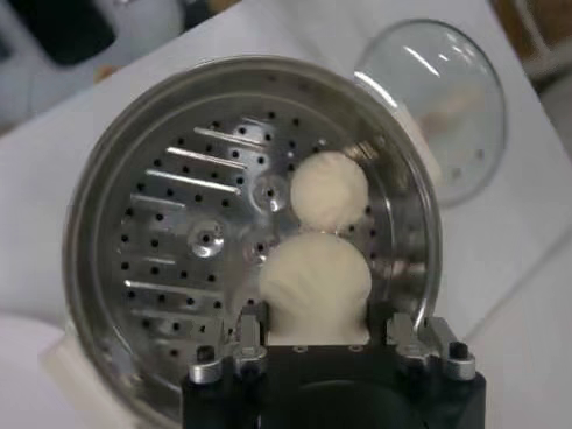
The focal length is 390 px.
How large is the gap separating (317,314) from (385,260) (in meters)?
0.186

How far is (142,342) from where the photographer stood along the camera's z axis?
0.335 m

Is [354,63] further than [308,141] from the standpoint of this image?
Yes

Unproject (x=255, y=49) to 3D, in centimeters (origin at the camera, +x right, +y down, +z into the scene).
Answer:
(-4.1, -22.3, 52.6)

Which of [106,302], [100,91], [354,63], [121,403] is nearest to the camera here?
[121,403]

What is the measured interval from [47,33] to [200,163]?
29.82 inches

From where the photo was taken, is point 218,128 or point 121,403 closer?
point 121,403

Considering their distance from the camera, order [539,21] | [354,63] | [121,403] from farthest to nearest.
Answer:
[539,21], [354,63], [121,403]

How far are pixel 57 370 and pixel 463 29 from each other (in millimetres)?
688

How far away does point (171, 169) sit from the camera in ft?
1.127

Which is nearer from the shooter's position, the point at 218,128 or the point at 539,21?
the point at 218,128

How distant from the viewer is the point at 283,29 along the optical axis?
53.7cm

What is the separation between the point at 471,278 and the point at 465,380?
1.682ft

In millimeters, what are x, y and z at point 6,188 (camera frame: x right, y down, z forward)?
(-314, -29, 440)

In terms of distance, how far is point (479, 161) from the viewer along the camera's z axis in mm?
595

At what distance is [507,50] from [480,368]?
1.680 ft

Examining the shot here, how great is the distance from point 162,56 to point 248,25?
0.407 feet

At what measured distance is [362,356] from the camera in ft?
0.508

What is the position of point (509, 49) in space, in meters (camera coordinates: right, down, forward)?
(0.376, -0.277, 0.630)

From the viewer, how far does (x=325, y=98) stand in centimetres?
33.3

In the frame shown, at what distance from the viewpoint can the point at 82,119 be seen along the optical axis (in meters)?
0.465

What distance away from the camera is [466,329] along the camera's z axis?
0.592m

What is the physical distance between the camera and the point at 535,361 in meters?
0.479
